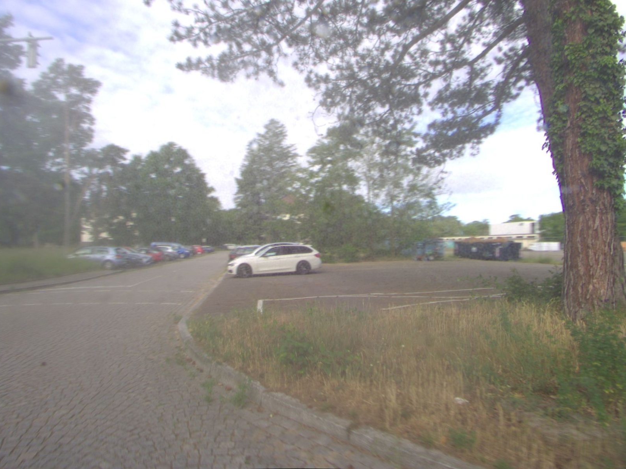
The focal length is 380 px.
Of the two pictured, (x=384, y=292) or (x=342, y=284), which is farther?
(x=342, y=284)

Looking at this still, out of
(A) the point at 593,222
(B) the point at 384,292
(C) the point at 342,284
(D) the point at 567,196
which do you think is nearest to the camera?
(A) the point at 593,222

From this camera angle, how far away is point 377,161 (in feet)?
92.4

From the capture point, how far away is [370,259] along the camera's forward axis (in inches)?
1128

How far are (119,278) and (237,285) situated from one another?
7.19m

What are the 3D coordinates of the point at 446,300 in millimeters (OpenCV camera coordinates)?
(3216, 1535, 9408)

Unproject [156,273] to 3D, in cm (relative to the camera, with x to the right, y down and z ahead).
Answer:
(-839, 203, 2024)

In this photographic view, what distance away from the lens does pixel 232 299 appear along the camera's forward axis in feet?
34.7

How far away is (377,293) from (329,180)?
15407mm

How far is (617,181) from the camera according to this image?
5.76 m

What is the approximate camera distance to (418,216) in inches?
1105

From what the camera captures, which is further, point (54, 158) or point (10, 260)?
point (54, 158)

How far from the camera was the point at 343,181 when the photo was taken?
26.5 metres

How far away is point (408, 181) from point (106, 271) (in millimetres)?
23177

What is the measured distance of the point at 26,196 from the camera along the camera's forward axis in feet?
72.1

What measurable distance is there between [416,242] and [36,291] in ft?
83.9

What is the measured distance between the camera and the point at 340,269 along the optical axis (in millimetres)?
21231

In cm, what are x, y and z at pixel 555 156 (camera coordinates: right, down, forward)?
(446, -139, 731)

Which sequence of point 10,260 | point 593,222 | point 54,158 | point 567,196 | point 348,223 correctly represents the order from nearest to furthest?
point 593,222, point 567,196, point 10,260, point 348,223, point 54,158

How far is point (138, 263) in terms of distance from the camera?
26448mm

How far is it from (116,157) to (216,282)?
62.1 metres

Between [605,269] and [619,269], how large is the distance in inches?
28.6

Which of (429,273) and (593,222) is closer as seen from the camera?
(593,222)
